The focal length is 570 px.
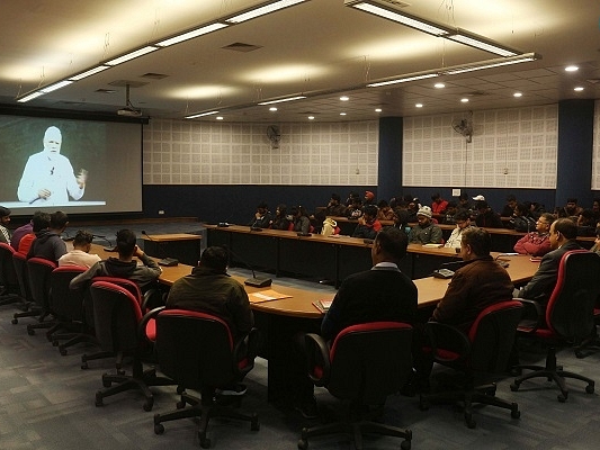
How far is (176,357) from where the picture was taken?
306 cm

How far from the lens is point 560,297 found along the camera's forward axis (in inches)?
151

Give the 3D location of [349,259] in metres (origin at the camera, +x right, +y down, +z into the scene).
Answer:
(0.67, 0.46, 7.68)

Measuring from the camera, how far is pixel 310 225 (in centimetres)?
929

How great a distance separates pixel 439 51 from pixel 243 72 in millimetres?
3188

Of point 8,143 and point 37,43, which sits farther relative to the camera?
point 8,143

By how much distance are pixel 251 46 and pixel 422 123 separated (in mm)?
8588

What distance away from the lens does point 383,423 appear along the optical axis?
3472 millimetres

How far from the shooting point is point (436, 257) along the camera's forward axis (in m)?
6.60

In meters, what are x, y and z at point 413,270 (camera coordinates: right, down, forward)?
(1.39, 0.56, 6.96)

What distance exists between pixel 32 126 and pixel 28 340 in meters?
9.49

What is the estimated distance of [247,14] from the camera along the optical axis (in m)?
4.66

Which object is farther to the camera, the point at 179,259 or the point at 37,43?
the point at 179,259

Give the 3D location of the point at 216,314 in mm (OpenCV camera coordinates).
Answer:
(-450, 483, 3069)

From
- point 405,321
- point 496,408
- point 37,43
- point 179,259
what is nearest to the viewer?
point 405,321

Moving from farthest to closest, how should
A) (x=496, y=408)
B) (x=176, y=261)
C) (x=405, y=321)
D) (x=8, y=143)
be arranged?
1. (x=8, y=143)
2. (x=176, y=261)
3. (x=496, y=408)
4. (x=405, y=321)

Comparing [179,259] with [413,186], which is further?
[413,186]

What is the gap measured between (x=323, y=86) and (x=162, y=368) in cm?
804

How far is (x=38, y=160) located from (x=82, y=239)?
32.0 feet

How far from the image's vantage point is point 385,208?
31.5 ft

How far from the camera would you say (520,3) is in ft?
18.0

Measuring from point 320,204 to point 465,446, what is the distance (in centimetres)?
1388

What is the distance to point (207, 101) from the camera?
41.3ft
